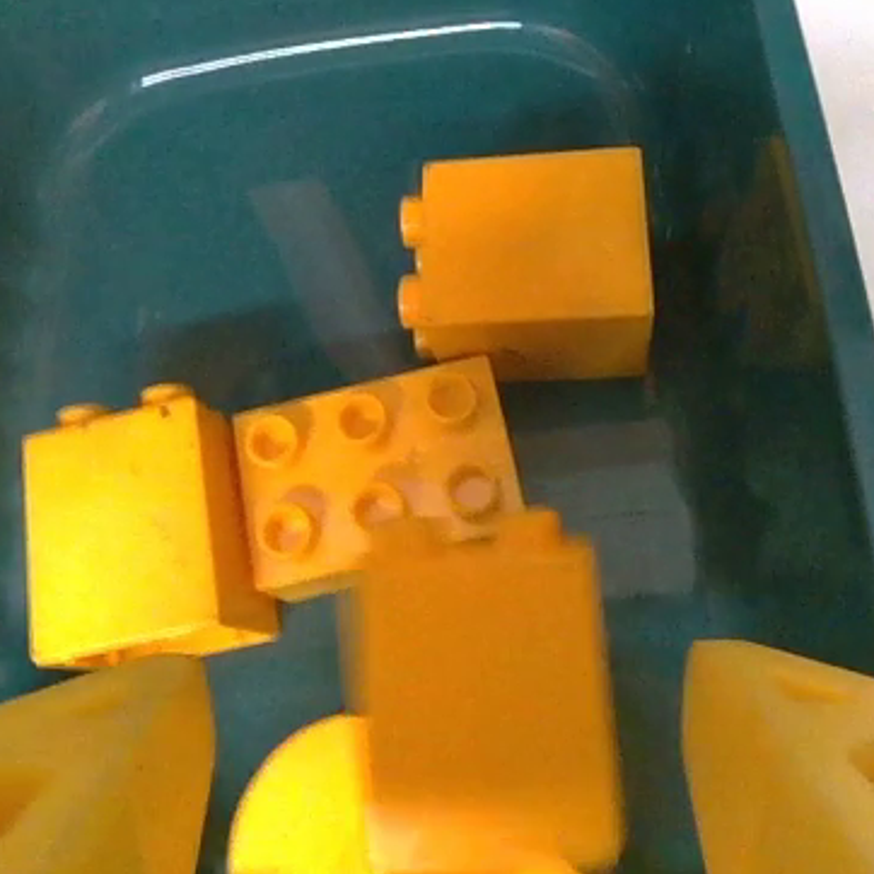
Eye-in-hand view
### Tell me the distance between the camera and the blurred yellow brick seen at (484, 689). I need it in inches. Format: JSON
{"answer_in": 4.9}

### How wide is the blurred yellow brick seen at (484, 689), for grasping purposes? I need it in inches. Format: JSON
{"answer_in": 1.3}

